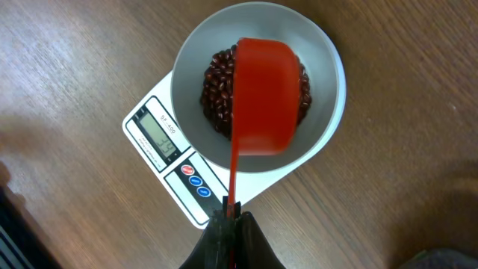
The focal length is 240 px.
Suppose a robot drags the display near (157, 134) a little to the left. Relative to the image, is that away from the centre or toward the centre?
Away from the centre

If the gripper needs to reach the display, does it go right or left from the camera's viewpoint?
Left

